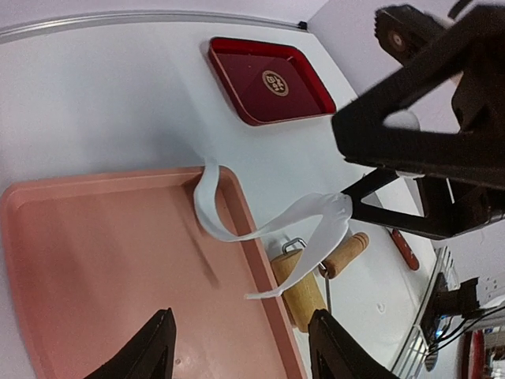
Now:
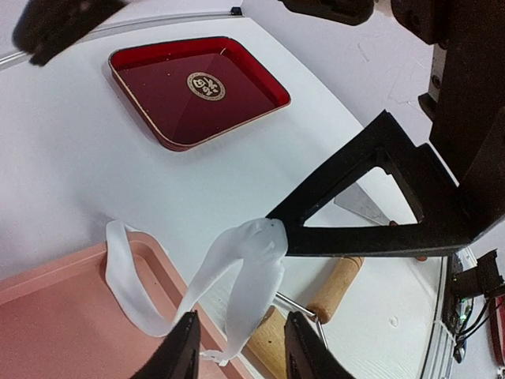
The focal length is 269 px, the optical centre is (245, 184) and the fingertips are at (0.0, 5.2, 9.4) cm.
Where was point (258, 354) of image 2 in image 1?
[287, 295]
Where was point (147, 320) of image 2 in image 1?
[216, 230]
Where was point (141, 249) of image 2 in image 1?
[224, 180]
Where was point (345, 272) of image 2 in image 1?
[353, 246]
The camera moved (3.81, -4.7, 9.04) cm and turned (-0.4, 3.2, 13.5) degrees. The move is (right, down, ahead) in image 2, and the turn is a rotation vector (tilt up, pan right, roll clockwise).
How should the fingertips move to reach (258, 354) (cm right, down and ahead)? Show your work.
Same point in image 1: (287, 295)
Lens distortion: too large to triangulate
Depth ≈ 19.0 cm
Right of the camera ≈ 1.0 cm
Down from the camera ≈ 13.9 cm
From the fingertips = (right, down, depth) - fingertips = (1.0, 13.9, 19.0) - (0.0, 5.2, 9.4) = (1.0, 8.7, 9.6) cm
If I closed now, would that point be between the fingertips? no
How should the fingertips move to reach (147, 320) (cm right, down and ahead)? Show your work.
Same point in image 1: (216, 230)
Lens distortion: too large to triangulate
Depth ≈ 16.6 cm
Right of the camera ≈ -7.0 cm
Down from the camera ≈ 9.7 cm
From the fingertips = (right, down, depth) - fingertips = (-7.0, 9.7, 16.6) - (0.0, 5.2, 9.4) = (-7.0, 4.5, 7.2) cm
If I closed now, would that point be between the fingertips? no
